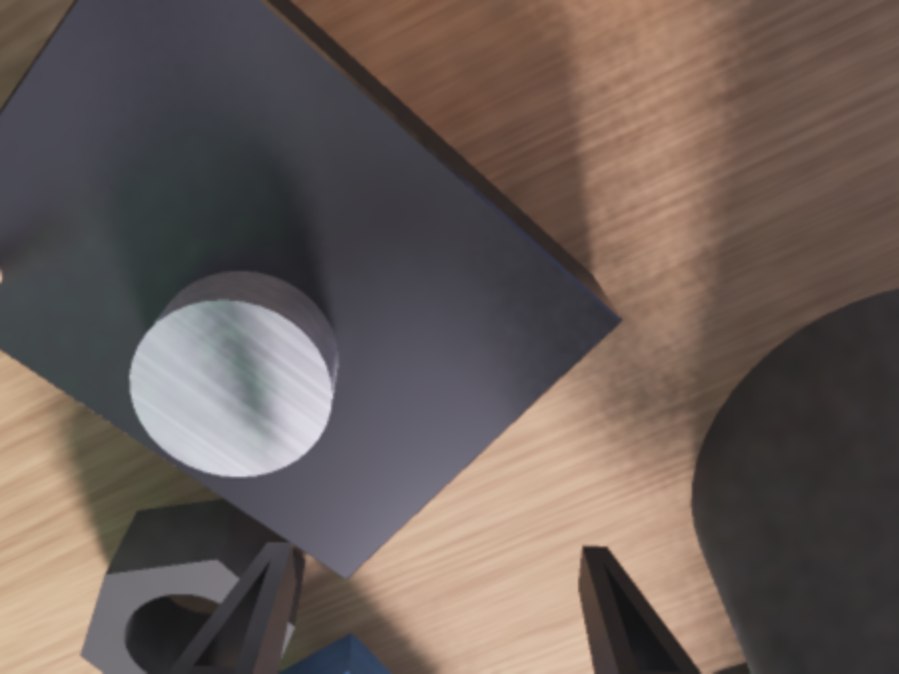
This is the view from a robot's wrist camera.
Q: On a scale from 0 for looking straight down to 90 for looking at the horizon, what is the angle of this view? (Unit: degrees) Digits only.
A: 25
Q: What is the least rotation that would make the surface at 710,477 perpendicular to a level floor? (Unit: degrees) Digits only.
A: 4
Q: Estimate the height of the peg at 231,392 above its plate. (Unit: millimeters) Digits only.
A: 10
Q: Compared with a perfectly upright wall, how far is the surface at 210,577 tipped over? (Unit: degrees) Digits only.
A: 90
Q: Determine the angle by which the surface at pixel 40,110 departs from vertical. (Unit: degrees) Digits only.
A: 90
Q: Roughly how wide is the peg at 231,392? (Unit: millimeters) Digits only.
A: 25
